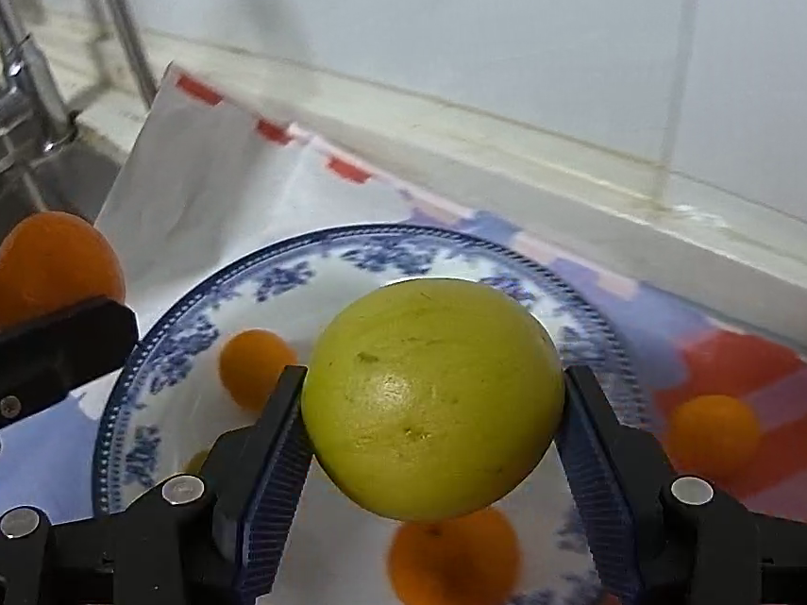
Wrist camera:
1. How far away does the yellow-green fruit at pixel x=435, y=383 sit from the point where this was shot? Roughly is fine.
94 millimetres.
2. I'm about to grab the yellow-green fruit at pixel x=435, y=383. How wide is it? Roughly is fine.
48 millimetres.
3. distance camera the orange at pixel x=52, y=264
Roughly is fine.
119 millimetres.
